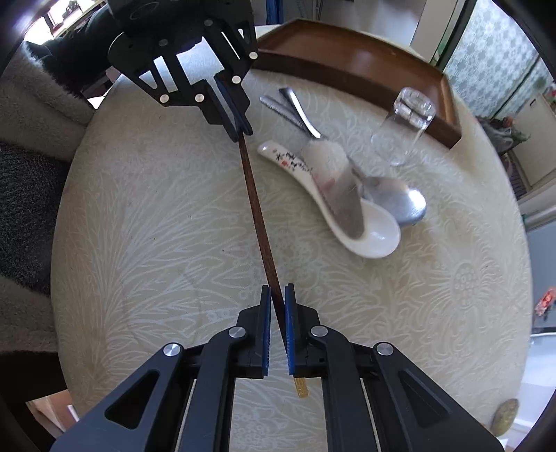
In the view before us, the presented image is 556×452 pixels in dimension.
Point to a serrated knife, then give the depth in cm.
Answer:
(337,181), 14.9 cm

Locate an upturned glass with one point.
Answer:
(407, 125)

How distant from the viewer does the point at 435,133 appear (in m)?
0.17

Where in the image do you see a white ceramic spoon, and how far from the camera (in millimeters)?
[382, 235], 131 millimeters

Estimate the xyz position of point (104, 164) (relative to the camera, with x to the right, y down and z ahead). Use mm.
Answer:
(-203, -83, 179)

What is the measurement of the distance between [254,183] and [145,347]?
0.16m

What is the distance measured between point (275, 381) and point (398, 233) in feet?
0.44

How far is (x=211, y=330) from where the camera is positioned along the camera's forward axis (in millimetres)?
137

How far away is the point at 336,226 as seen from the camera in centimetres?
14.4

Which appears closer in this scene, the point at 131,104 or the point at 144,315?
the point at 144,315

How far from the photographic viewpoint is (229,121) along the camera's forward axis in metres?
0.15

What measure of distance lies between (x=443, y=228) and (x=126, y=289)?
0.28 m

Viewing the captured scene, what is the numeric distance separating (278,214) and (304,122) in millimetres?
94

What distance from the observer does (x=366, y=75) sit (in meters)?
0.19

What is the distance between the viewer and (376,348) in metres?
0.06

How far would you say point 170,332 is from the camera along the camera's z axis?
136 mm

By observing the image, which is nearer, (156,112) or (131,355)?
(131,355)

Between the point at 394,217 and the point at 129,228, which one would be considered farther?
the point at 129,228

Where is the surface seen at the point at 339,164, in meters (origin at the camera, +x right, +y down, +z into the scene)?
(0.047, -0.054, 0.152)

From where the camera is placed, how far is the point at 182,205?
0.16 metres

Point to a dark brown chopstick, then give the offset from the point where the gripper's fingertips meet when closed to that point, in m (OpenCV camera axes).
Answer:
[257, 216], offset (-0.015, -0.049, 0.017)

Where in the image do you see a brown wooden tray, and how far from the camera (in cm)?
[351,59], 20.1 cm

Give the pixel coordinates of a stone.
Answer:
[504, 416]
